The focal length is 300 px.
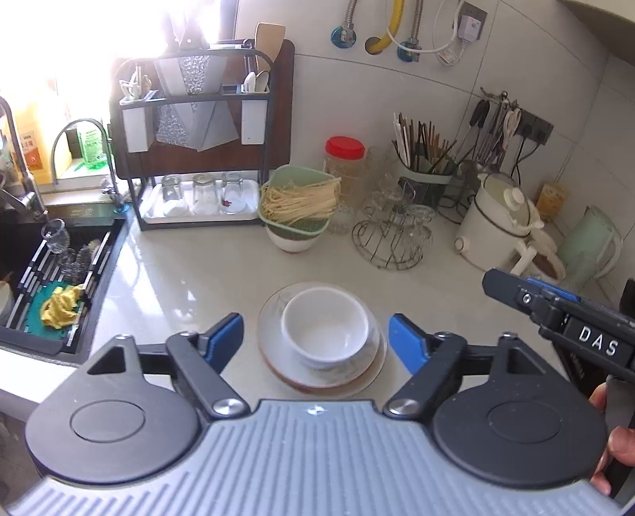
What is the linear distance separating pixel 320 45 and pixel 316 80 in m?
0.09

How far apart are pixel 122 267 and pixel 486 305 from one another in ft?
2.57

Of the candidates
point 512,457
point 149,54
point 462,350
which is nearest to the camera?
point 512,457

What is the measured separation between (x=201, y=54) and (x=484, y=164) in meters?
0.72

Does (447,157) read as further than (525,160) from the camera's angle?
No

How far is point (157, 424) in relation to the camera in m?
0.05

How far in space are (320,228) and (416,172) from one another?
0.31m

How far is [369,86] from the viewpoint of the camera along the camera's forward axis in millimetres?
621

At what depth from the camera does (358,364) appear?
1.289ft

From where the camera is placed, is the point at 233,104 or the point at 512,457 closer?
the point at 512,457

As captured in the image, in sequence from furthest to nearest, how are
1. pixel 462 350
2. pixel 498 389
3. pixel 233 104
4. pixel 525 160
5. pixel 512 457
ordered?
pixel 525 160 > pixel 233 104 > pixel 462 350 > pixel 498 389 > pixel 512 457

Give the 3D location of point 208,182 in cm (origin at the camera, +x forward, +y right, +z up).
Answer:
(61.9, -23.9, 14.6)

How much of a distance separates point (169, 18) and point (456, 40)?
2.077ft

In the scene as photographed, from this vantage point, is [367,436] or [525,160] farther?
[525,160]

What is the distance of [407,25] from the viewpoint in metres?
0.51

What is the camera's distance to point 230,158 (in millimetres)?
594

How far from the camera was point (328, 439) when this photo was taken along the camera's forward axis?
49mm

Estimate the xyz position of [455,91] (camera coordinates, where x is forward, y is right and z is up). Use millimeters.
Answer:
(646, 366, 415)

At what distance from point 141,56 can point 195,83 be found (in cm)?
11.6

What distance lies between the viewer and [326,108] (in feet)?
2.12

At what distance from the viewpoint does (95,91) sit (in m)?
0.56

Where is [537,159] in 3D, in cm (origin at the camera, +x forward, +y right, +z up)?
(82.8, 80.7, 32.4)

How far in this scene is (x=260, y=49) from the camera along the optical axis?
43.9 cm
